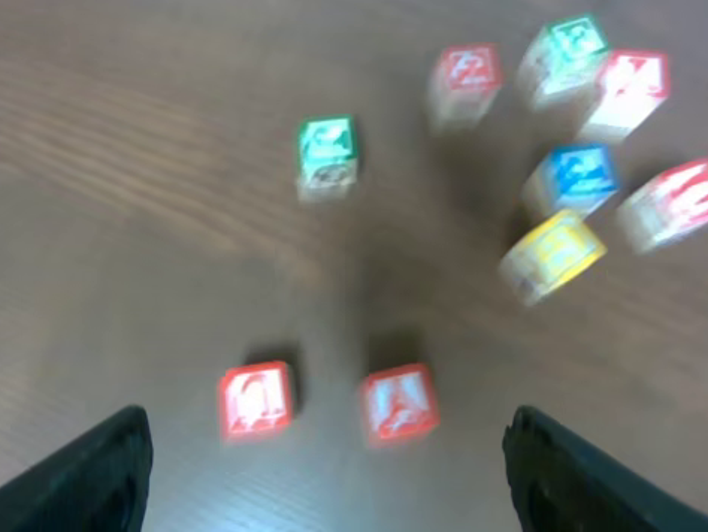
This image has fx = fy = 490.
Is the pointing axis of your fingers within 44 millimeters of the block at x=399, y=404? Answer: nope
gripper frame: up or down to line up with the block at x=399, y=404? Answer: down
